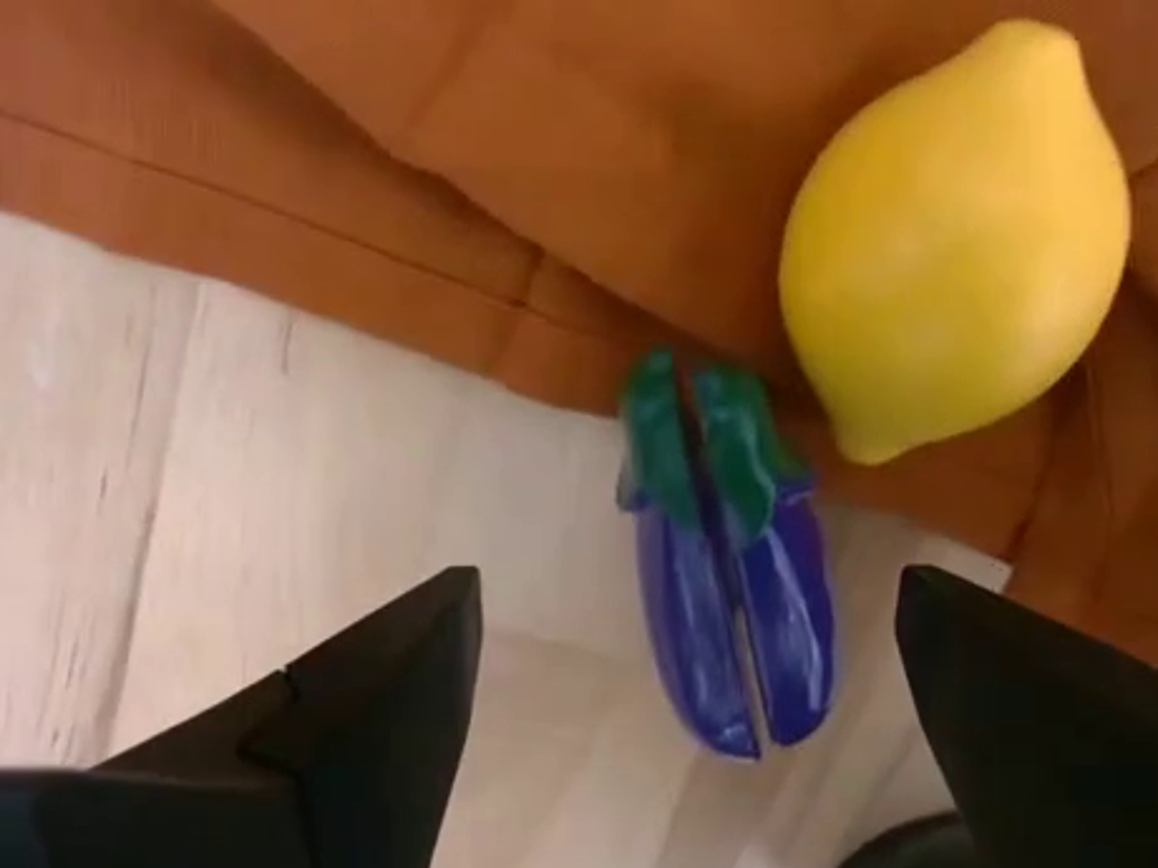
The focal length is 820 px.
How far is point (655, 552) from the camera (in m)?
0.136
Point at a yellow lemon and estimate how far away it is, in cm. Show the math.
Position in the image: (960, 217)
Opposite edges: (889, 94), (1029, 400)
Span in the image = √((1029 - 889)² + (400 - 94)²) = 337 px
Physical span ≈ 4.6 cm
Distance from the camera = focal length × physical span / span in the image = 820 × 4.6 / 337 = 11.2 cm
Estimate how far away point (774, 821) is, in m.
0.196
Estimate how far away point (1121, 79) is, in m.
0.111
